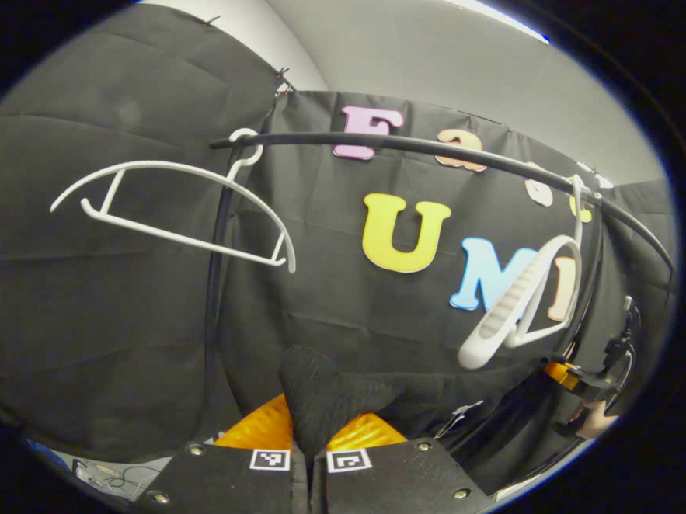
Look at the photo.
* **farther target (the point at column 261, row 185, the black rail seen at column 400, row 145):** The point at column 261, row 185.
* **the point at column 344, row 155 z distance from camera:** 1.104 m.
* **sensor-to-point at column 336, row 237 distance:** 1.047 m.
* **spatial distance the black rail seen at column 400, row 145 to the point at column 344, row 155:** 0.945 m.
* **range the point at column 261, row 185 to the point at column 228, row 296:** 0.641 m.
* **the point at column 228, row 296 depth from viewpoint:** 1.084 m.
* **distance from the point at column 475, row 226 to the point at column 374, row 321:** 0.587 m.
* **camera-to-point at column 362, row 177 distance:** 1.072 m.
